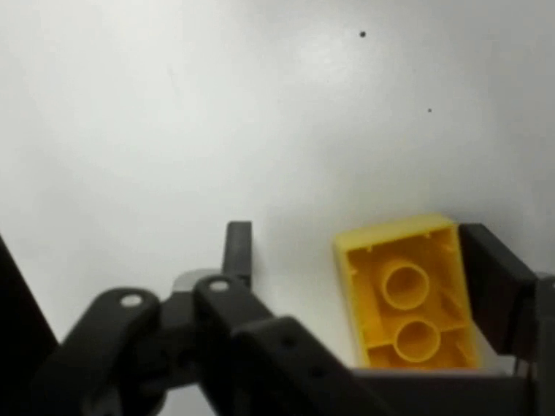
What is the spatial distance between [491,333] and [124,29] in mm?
136

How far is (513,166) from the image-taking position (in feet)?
0.554

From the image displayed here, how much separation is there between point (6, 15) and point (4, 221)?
0.063 m

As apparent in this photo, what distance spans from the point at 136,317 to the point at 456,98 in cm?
11.5

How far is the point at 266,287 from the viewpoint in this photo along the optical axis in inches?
6.85

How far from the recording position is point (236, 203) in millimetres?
170

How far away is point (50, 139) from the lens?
165 millimetres

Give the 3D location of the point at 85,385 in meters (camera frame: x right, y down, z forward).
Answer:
(-0.032, 0.029, 0.087)

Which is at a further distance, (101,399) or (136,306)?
(136,306)

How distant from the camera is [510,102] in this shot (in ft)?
0.544

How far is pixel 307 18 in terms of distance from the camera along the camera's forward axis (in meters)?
0.161

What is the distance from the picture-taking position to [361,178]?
0.554 ft

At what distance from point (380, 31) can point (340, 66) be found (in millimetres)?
15

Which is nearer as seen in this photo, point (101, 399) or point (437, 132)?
point (101, 399)

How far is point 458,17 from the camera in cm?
16.2

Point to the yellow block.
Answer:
[407,294]

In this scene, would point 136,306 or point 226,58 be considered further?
point 226,58

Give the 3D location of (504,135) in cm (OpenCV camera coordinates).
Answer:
(6.9, -2.2, 16.7)
